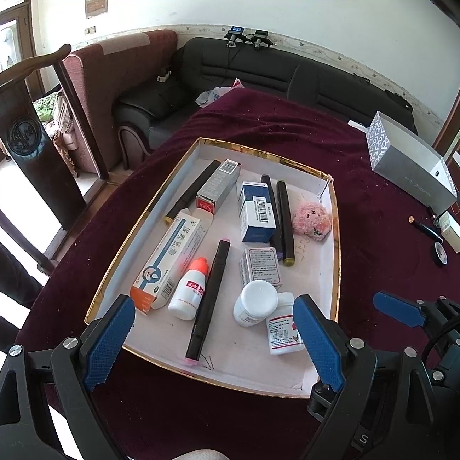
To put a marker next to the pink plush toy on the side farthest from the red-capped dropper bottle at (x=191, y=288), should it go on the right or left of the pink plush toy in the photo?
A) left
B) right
B)
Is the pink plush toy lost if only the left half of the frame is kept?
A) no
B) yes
B)
